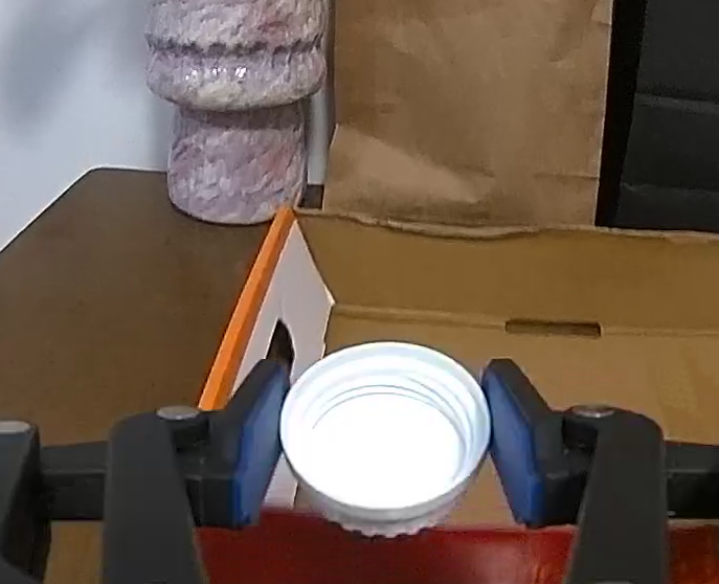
Prompt: How far is the surface at column 389, row 272 from the surface at column 450, row 36? Roughly is fine.
Response: 19 centimeters

Prompt: How far is the surface at column 321, row 44 from the surface at column 482, row 86? Roughly is fine.
Response: 12 centimeters

Prompt: How far is the surface at column 244, row 230 from the surface at column 349, row 243? Roughly is fine.
Response: 14 centimeters

Prompt: The surface at column 321, row 44 is further than the surface at column 349, row 243 by how much? Roughly is fine.
Response: 10 centimeters

Prompt: Next: the surface at column 389, row 272 or the surface at column 244, row 230, which is closer to the camera?
Response: the surface at column 389, row 272

Prompt: Camera distance of the surface at column 450, row 36? Roughly is fine.
Response: 53 centimeters

